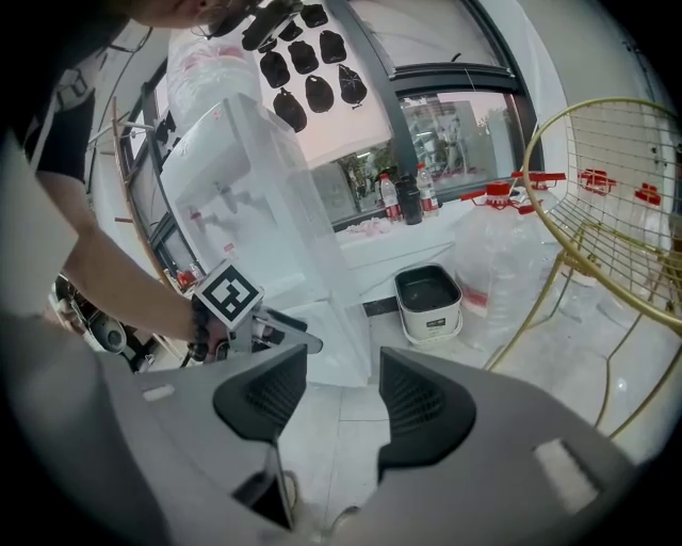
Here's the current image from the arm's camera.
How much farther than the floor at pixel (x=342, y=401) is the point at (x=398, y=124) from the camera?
4.3 in

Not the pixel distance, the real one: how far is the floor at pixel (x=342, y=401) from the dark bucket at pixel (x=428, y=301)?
18.8 in

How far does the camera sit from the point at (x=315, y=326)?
14.7 in

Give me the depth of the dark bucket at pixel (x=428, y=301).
21.6 in

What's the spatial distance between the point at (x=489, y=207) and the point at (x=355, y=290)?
20.7 in

